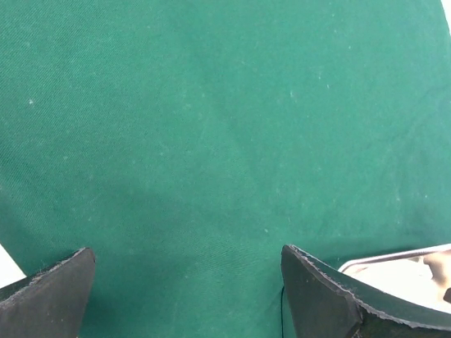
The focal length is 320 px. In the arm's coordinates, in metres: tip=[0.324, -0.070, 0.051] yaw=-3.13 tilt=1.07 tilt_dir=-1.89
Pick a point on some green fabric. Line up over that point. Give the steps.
Green fabric: at (182, 139)
Spot straight below the gripper: (153, 250)
Offset right in the image: about 0.018 m
Offset up in the image: about 0.070 m
Image right, in the arm's axes = (cos(yaw), sin(yaw)) = (cos(-3.13), sin(-3.13)) = (-1.000, -0.012)
Image up, in the arm's axes = (-sin(yaw), cos(yaw)) = (0.012, -1.000)
Move = offset right * image right + offset up * image up = 0.018 * (-1.000, -0.012) + 0.070 * (0.012, -1.000) = (-0.017, -0.070) m
Goal = tip + move = (0.324, -0.070) + (-0.017, -0.070) = (0.307, -0.140) m
Length of the move = sqrt((-0.017)^2 + (-0.070)^2) = 0.072 m
Already lined up (within 0.02 m)? 0.072 >= 0.02, so no
